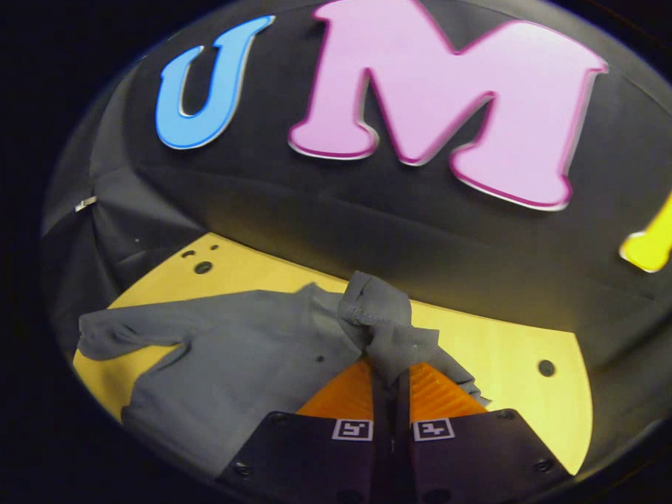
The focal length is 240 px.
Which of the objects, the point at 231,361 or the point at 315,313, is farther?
the point at 315,313

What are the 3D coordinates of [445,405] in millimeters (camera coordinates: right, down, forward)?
(42, 75, 72)

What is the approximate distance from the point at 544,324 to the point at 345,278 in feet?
1.594

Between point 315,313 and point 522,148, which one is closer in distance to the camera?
point 522,148

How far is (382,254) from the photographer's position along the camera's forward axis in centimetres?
39.6

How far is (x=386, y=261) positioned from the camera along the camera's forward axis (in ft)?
1.335

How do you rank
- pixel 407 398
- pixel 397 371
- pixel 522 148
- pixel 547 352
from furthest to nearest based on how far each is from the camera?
pixel 547 352, pixel 522 148, pixel 397 371, pixel 407 398

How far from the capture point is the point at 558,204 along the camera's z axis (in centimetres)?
19.1

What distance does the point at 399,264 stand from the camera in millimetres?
399

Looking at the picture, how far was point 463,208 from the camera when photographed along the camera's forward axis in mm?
267

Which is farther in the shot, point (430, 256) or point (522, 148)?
point (430, 256)

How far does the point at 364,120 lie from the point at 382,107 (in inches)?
1.11

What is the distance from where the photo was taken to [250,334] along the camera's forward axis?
0.392 meters

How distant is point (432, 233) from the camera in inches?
12.58

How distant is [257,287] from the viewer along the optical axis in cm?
50.8

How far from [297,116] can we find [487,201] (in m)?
0.274

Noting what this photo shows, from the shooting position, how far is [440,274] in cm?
37.9

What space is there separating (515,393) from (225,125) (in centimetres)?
71.6

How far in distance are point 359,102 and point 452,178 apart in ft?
0.497

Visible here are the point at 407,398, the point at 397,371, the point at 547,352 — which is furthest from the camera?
the point at 547,352

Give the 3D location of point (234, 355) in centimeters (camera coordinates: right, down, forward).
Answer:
(-18.4, 19.5, 34.4)

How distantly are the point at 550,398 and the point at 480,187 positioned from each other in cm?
46.0

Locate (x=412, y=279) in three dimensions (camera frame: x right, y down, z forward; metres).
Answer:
(0.140, 0.059, 0.418)
